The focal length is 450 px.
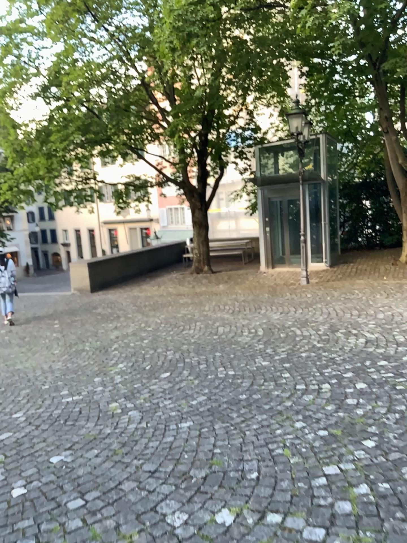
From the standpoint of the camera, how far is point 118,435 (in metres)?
3.16

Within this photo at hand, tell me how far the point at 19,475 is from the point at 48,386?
1798 millimetres

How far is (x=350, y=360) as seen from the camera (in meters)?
4.06

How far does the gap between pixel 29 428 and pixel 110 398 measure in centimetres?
69

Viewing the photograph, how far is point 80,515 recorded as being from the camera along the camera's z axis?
7.36 ft

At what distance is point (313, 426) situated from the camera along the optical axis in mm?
2867

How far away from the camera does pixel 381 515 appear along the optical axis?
198 centimetres

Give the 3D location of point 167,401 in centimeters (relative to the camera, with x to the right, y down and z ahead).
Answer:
(-29, 110, 369)

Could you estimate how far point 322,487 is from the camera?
2.21 meters

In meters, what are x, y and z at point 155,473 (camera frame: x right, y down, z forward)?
(-0.27, 1.17, 2.56)

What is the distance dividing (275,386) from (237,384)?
13.7 inches

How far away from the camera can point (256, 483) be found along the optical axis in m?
2.32

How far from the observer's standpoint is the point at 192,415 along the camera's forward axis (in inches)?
130

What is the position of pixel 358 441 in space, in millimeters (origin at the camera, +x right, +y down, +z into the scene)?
(897, 1012, 2617)

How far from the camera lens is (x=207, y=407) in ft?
11.3
